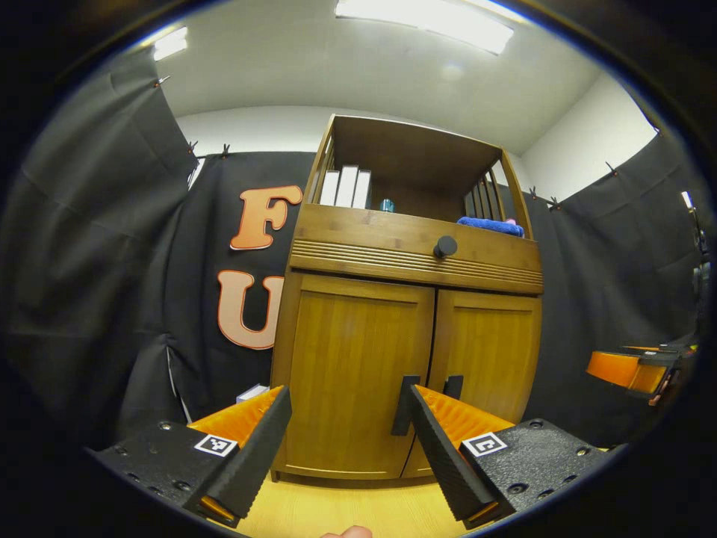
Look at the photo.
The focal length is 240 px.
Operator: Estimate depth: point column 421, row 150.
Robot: 73.5 cm
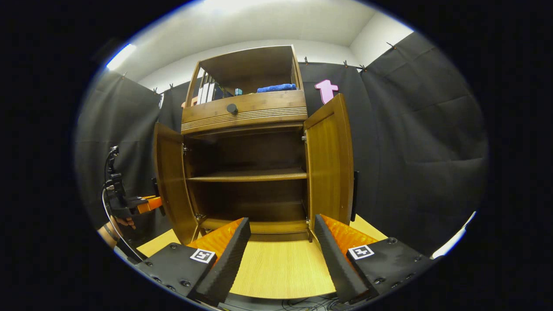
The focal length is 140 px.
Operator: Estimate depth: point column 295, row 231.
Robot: 51.1 cm
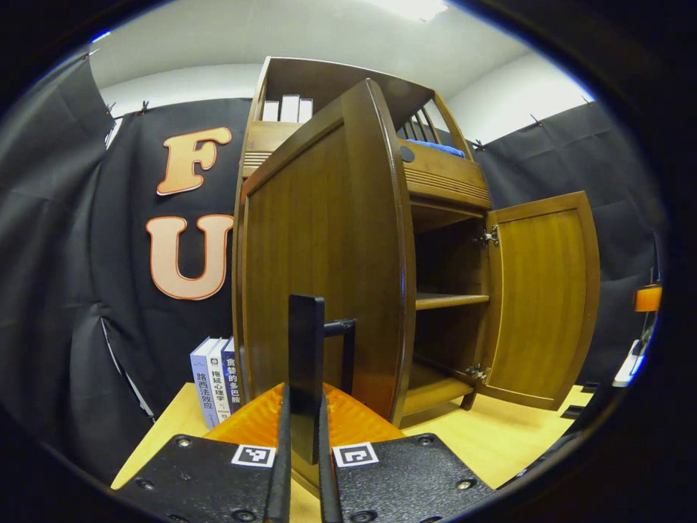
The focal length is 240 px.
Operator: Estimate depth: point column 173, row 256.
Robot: 64.0 cm
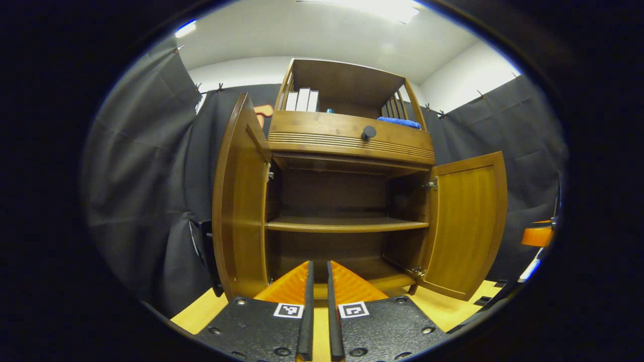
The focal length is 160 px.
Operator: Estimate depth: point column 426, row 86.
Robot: 163.0 cm
